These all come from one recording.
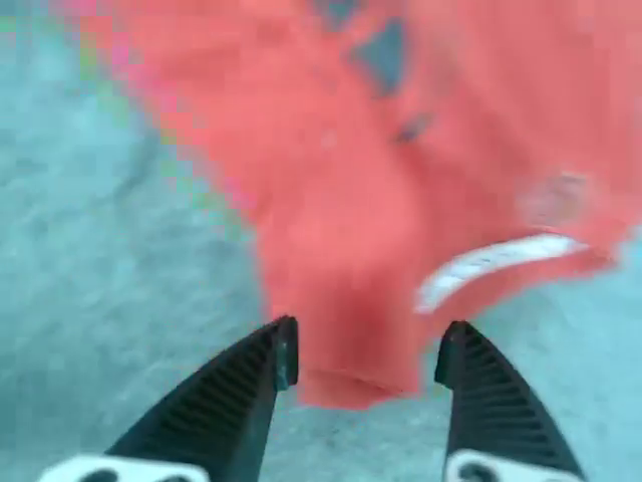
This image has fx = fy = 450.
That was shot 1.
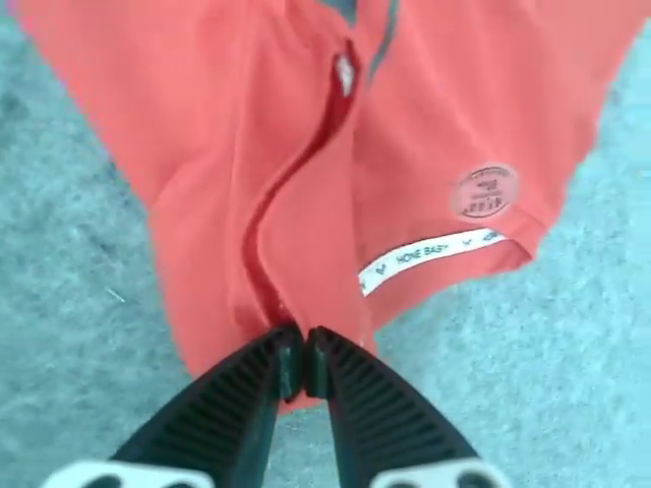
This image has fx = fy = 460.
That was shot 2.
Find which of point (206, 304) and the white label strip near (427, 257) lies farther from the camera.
The white label strip near (427, 257).

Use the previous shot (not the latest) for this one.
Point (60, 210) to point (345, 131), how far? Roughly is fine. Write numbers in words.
One hundred ten millimetres.

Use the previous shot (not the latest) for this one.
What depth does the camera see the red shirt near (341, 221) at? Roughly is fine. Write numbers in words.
One hundred seventy-nine millimetres.

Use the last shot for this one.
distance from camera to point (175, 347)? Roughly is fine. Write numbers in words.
One hundred seventy-seven millimetres.

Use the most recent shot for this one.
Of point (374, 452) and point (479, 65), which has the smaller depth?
Point (374, 452).

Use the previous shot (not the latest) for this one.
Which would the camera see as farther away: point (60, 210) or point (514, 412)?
Point (60, 210).

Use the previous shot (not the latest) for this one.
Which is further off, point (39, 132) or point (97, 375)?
Point (97, 375).

